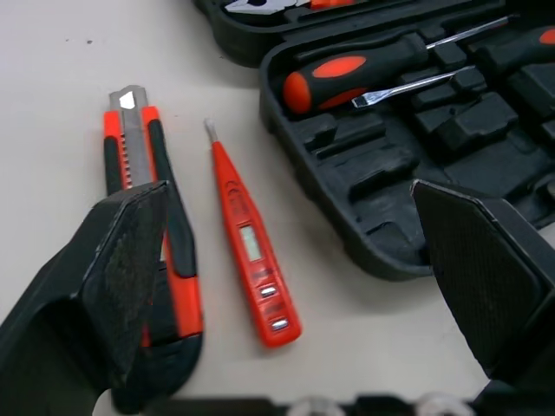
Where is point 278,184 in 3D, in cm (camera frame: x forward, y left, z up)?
(17.8, 0.0, 1.2)

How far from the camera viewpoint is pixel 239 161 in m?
0.18

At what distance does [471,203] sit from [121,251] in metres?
0.07

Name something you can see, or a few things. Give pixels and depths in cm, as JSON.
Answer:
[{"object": "black-and-orange utility knife", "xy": [130, 146], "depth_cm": 17.1}]

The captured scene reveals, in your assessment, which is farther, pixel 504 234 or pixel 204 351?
pixel 204 351

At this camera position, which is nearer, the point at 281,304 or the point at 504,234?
the point at 504,234

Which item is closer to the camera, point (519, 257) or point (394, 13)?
point (519, 257)

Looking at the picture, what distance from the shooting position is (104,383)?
65 millimetres

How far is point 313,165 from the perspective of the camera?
161 millimetres

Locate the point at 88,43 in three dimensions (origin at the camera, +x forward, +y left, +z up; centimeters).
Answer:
(21.1, 11.9, 10.2)

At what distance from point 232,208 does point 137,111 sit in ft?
0.26

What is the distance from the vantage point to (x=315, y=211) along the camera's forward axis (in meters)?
0.17

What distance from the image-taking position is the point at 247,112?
19.8cm

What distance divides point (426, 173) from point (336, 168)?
5.2cm

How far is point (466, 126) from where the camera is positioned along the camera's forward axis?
182 mm

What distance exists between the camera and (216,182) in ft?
0.57

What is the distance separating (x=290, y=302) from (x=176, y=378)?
0.171 ft

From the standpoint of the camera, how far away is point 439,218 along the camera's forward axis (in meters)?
0.09
